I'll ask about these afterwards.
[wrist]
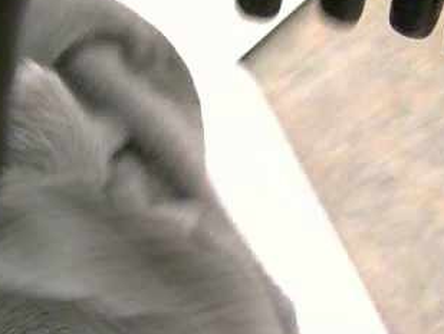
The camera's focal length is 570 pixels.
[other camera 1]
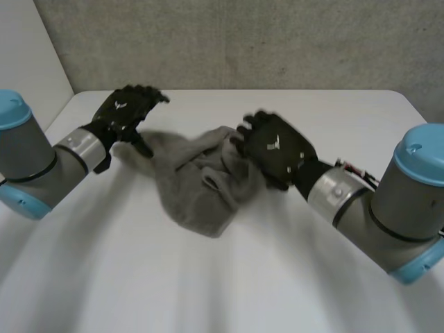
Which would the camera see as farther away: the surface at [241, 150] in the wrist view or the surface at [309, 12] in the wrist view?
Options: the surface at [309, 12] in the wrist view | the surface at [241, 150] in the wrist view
the surface at [309, 12] in the wrist view
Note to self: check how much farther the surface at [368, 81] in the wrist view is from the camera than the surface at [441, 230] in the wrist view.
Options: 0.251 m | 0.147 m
0.147 m
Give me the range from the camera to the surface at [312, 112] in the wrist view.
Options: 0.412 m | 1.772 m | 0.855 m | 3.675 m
0.855 m
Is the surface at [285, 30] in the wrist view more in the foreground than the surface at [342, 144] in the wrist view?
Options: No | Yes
No
